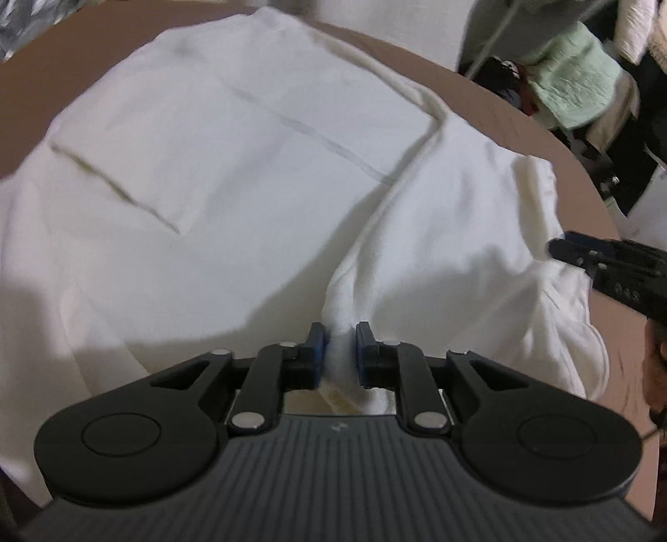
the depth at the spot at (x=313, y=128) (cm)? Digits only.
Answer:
29.5
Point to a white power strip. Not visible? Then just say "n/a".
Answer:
n/a
